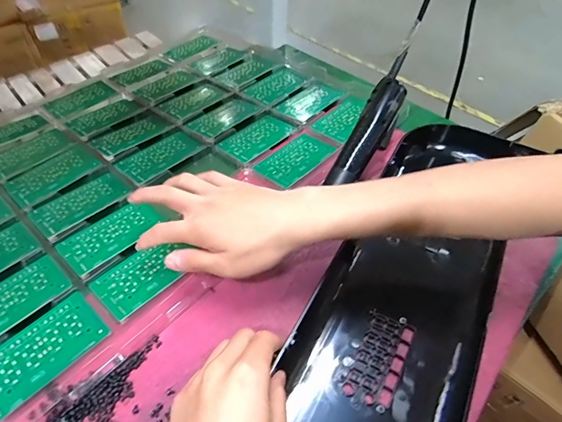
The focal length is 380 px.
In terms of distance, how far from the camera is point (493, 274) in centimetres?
36.6

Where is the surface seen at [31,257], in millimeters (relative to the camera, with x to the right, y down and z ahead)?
(-265, 49, 383)

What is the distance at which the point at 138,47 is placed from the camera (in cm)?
197.7

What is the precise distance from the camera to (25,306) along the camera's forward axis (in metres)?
0.345

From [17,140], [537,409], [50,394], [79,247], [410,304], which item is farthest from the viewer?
[537,409]

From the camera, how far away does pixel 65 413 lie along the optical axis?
0.295 m

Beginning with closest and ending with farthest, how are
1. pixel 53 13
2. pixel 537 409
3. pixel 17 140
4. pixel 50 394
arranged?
pixel 50 394
pixel 17 140
pixel 537 409
pixel 53 13

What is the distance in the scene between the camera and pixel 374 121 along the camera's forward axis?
44.7 cm

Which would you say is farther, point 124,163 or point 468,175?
point 124,163

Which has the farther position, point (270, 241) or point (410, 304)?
point (410, 304)

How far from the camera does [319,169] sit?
0.474m

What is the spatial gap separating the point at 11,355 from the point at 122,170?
0.790 ft

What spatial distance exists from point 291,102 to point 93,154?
0.296m

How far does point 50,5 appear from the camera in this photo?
183.2 centimetres

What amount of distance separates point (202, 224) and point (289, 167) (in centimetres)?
19.1

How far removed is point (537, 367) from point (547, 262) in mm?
284

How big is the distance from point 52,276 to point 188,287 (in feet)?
0.455

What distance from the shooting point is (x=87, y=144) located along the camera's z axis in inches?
19.69

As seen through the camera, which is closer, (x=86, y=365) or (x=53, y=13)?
(x=86, y=365)

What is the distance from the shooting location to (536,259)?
418 mm

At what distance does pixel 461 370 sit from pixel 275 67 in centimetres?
53.0

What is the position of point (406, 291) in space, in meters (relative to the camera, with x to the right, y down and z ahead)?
(0.145, 0.093, 0.451)

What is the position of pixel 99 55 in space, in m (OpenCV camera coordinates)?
(-0.935, -0.801, 1.884)
